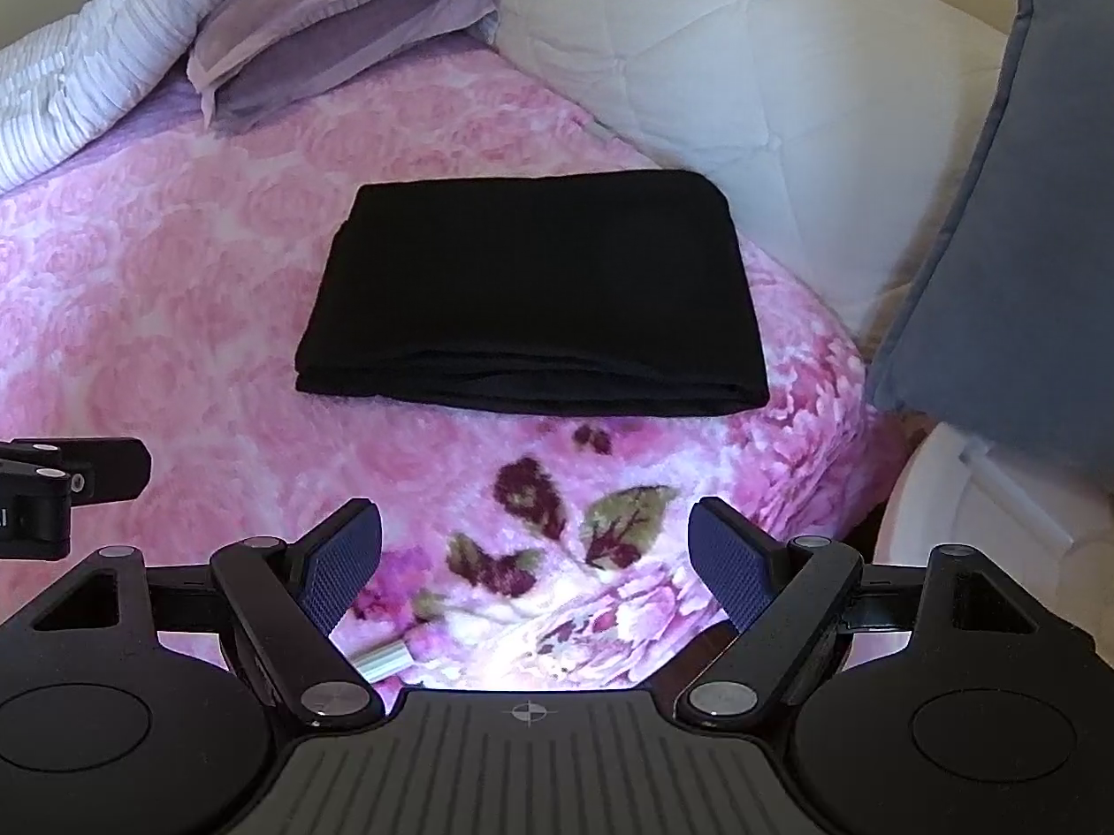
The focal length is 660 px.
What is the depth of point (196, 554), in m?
0.386
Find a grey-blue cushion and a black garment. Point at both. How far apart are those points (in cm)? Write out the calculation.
Grey-blue cushion: at (1068, 322), depth: about 33.9 cm
Black garment: at (591, 294), depth: about 48.7 cm
Gap across the image: about 31.8 cm
Depth gap = 48.7 - 33.9 = 14.8 cm
Distance = sqrt(gap across the image^2 + depth gap^2) = sqrt(31.8^2 + 14.8^2) = 35.1 cm
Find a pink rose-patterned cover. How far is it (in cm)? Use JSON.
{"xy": [134, 294], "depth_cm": 56.1}
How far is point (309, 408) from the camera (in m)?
0.473
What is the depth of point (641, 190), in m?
0.582
